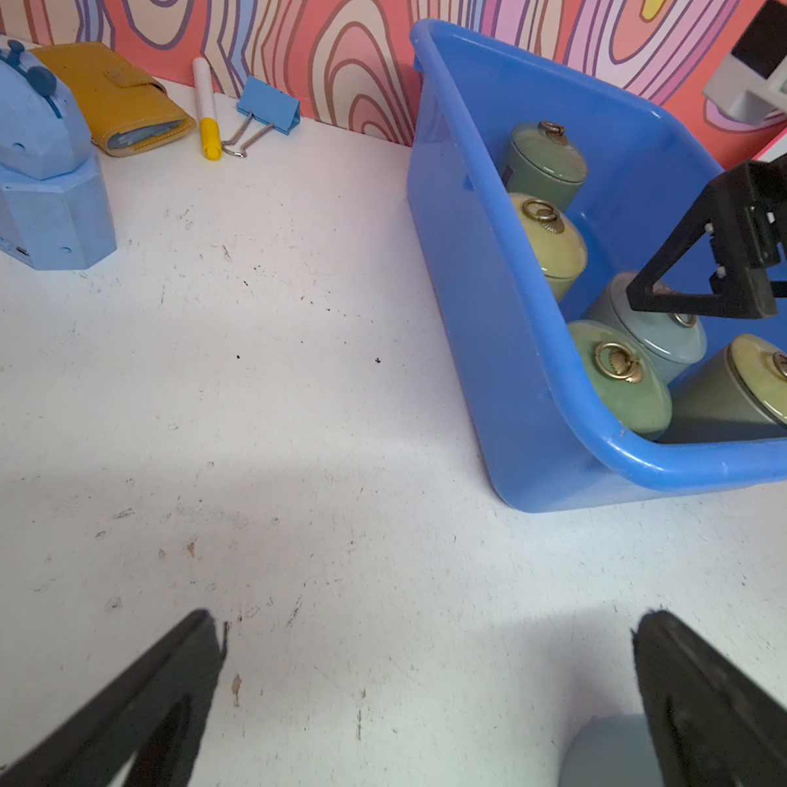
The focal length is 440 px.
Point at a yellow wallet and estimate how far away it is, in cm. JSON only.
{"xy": [133, 119], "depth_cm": 33.4}
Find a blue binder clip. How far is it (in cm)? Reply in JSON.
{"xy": [264, 105], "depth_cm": 41.8}
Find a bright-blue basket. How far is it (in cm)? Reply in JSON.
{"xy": [562, 452], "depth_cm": 21.4}
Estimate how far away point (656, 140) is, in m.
0.475
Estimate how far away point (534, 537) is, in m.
0.283
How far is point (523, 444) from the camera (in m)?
0.243
